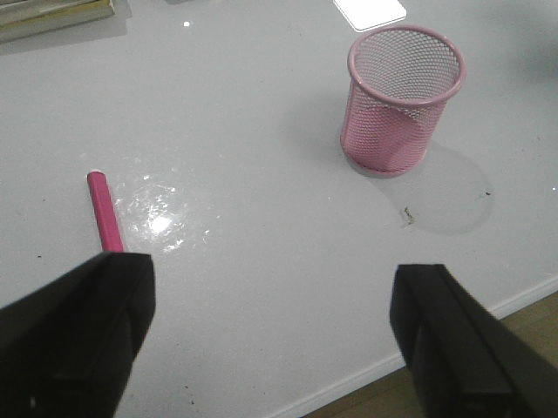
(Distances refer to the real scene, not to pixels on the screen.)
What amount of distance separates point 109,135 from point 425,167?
0.31 metres

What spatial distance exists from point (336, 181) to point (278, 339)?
148 mm

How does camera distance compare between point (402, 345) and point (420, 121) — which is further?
point (420, 121)

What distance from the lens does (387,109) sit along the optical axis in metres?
0.32

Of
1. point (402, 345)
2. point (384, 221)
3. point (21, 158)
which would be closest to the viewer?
point (402, 345)

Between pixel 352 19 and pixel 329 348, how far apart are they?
1.226ft

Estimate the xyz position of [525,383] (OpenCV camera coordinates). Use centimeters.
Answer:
(4.0, 3.2, 7.0)

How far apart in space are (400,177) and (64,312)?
13.62 inches

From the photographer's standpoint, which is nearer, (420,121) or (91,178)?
(420,121)

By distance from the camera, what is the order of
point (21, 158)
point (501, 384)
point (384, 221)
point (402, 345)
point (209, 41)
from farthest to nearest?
point (209, 41) > point (21, 158) > point (384, 221) > point (402, 345) > point (501, 384)

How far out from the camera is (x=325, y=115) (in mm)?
431

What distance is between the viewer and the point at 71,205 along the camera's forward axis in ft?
1.25

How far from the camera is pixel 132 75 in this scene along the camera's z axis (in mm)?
467

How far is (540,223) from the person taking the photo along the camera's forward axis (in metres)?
0.37

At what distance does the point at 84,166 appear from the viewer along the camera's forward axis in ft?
1.33

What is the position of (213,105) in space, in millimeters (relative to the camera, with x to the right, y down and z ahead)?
(-69, -87, 441)

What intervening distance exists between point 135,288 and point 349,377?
25.4 centimetres

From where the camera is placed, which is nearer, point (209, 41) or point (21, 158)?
point (21, 158)

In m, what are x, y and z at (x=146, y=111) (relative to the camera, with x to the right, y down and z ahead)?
(-0.136, -0.080, 0.439)

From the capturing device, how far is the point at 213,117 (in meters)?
0.43

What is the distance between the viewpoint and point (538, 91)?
44.1 centimetres

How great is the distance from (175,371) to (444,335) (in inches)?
10.71

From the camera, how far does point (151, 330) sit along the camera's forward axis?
32.5 centimetres
